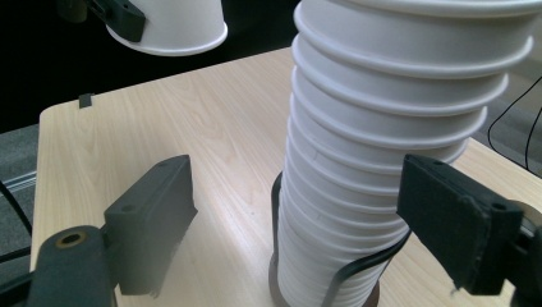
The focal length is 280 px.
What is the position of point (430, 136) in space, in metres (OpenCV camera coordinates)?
(0.054, -0.006, 0.093)

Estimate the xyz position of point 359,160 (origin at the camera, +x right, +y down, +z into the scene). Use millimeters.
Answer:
(38, 3, 117)

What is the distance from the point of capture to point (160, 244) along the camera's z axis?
73mm

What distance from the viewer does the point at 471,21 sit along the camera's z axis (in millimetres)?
77

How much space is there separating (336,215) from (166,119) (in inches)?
15.86

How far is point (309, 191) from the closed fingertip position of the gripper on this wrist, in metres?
0.038

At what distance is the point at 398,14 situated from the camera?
0.080 metres

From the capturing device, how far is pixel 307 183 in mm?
145

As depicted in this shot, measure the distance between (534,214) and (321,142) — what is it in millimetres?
373

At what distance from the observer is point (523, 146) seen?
126.0 centimetres

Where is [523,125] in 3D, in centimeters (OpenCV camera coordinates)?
(112.5, -12.0, 122.7)

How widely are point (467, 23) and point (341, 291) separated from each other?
0.176 meters

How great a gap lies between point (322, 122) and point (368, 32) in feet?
0.127

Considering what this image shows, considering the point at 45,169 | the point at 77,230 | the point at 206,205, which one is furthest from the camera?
the point at 45,169

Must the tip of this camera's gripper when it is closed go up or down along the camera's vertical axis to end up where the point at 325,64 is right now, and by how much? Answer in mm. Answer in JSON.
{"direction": "up", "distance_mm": 39}

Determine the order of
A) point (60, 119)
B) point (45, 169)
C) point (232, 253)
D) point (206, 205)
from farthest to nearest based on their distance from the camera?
1. point (60, 119)
2. point (45, 169)
3. point (206, 205)
4. point (232, 253)

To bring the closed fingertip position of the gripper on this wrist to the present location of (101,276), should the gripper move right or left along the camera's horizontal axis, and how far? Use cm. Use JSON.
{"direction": "left", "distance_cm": 4.0}

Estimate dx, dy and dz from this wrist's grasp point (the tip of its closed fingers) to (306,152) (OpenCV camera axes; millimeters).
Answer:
(8, -7, 23)

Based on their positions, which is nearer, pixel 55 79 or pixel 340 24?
pixel 340 24

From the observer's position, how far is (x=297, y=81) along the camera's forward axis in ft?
0.412

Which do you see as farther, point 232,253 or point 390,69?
point 232,253

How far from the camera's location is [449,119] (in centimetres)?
10.1

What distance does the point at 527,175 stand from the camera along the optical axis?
37.8 centimetres

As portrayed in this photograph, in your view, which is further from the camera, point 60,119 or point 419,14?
point 60,119

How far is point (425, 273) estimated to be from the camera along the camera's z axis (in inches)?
11.16

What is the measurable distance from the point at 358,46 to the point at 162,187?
7.5 centimetres
